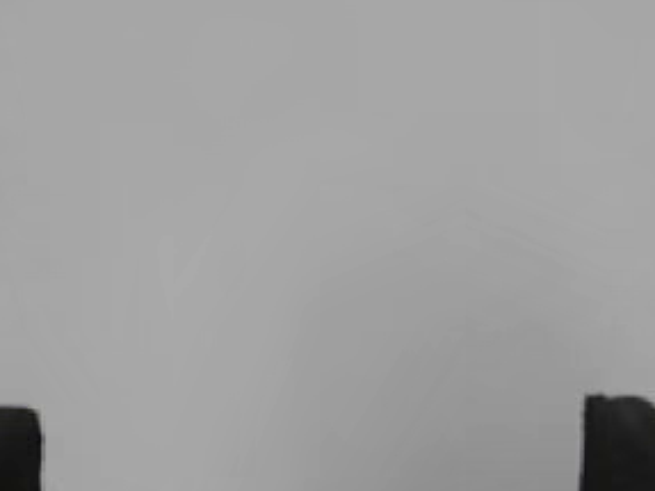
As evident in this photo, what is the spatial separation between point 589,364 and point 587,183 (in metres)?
0.080

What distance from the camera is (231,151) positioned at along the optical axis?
448 mm

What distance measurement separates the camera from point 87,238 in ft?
1.391

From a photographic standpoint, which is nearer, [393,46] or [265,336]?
[265,336]

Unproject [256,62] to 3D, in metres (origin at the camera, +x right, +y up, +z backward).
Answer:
(-0.030, 0.078, -0.476)

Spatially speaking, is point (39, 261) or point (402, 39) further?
point (402, 39)

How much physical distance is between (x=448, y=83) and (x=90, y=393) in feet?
0.642

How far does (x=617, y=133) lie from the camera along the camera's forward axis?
44.9cm

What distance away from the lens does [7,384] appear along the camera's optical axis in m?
0.388

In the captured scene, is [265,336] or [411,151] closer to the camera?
[265,336]

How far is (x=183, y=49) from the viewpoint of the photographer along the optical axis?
48.2 centimetres

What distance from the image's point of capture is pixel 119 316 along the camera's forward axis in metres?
0.404

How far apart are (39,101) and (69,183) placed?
0.047 meters

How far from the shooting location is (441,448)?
37.1 centimetres

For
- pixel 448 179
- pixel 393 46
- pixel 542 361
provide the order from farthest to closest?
1. pixel 393 46
2. pixel 448 179
3. pixel 542 361

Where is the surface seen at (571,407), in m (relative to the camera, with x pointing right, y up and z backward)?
(0.083, -0.055, -0.379)

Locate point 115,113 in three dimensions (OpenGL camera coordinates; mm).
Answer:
(-87, 54, -461)

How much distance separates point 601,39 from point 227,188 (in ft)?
0.572

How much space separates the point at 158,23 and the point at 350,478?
229 mm

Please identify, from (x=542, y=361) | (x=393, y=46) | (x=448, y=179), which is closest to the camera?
(x=542, y=361)

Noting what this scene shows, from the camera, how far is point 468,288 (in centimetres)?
40.7

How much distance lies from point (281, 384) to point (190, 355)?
0.035 m

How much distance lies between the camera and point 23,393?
0.386 metres
